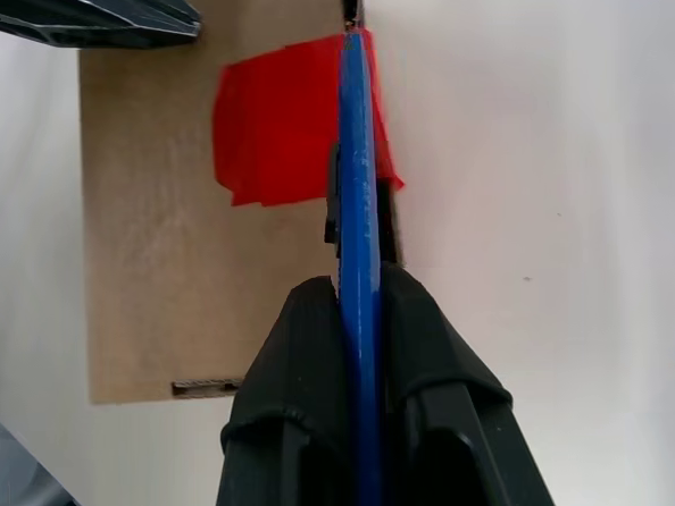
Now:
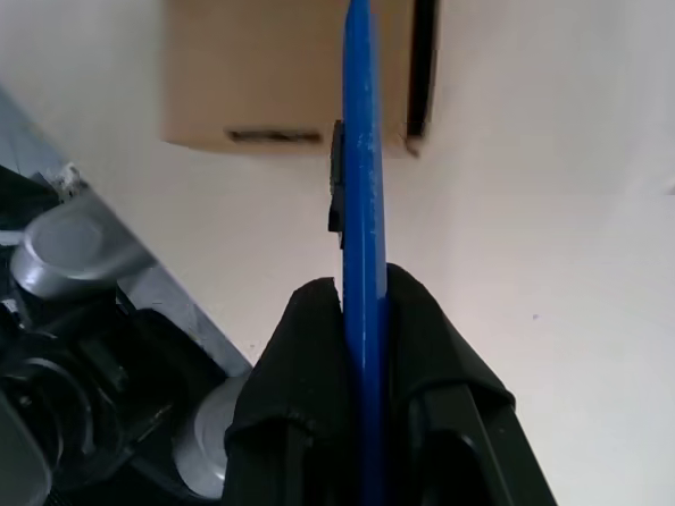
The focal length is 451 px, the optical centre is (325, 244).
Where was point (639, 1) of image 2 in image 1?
[598, 156]
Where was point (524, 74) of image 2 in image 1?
[499, 239]
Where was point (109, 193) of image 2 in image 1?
[28, 426]
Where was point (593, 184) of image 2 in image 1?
[609, 351]
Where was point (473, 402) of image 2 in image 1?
on the gripper
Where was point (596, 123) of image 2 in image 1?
[591, 282]
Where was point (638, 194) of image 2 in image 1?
[664, 357]
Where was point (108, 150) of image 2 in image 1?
[29, 372]
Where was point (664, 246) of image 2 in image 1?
out of view
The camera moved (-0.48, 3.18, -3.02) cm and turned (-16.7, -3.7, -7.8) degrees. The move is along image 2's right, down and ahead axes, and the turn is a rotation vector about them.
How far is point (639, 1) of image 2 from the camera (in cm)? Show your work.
Same point in image 1: (598, 156)
Lens distortion: small
With the camera's turn undone = (598, 156) rotated by (16.7, 3.7, 7.8) degrees = (690, 47)
Parallax in x = 690 - 639 = 51 px
Pixels from centre = 690 - 325 = 365 px
Depth = (focal length * move right - pixels from centre * move ahead) / parallax = (451 * (-0.48) - 365 * (-3.02)) / 51 = (-216.48 - (-1102.3)) / 51 = 885.82 / 51 = 17.4 cm
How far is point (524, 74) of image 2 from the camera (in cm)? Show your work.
Same point in image 1: (499, 239)
Lens distortion: small
With the camera's turn undone = (499, 239) rotated by (16.7, 3.7, 7.8) degrees = (550, 130)
Parallax in y = 130 - 74 = 56 px
Pixels from centre = 130 - 244 = -114 px
Depth = (focal length * move down - pixels from centre * move ahead) / parallax = (451 * 3.18 - (-114) * (-3.02)) / 56 = (1434.18 - 344.28) / 56 = 1089.9 / 56 = 19.5 cm
